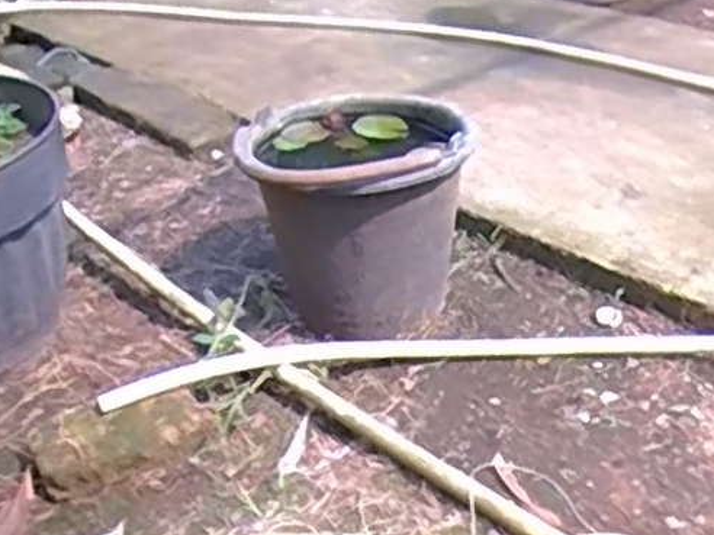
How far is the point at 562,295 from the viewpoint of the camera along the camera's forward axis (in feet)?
3.96

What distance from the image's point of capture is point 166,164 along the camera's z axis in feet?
5.03

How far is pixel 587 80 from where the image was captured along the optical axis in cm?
180.3

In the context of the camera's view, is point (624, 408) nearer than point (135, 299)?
Yes

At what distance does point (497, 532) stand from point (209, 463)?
1.024 ft

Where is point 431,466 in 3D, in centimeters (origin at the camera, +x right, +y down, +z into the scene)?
(7.5, 19.9, 90.6)

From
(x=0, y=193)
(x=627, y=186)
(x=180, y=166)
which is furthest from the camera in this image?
(x=180, y=166)

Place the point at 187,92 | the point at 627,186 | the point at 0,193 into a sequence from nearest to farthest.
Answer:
the point at 0,193, the point at 627,186, the point at 187,92

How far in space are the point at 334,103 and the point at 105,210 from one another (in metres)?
0.48

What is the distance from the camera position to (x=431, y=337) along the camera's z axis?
1.15m

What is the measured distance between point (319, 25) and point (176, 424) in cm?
135.2

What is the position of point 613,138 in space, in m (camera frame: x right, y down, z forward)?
(0.438, -0.221, 1.559)

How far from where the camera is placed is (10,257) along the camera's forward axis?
102.4 centimetres

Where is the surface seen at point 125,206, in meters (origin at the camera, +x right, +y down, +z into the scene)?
(-0.370, -0.097, 1.500)

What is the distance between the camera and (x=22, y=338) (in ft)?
3.64

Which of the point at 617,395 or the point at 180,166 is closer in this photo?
the point at 617,395

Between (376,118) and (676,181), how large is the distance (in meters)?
0.51

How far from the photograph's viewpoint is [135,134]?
1632 millimetres

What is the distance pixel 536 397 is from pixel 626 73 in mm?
1034

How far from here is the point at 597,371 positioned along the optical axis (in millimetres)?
1057

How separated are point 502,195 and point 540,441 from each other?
478 millimetres

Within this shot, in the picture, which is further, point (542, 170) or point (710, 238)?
point (542, 170)

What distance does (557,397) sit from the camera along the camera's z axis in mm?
1032
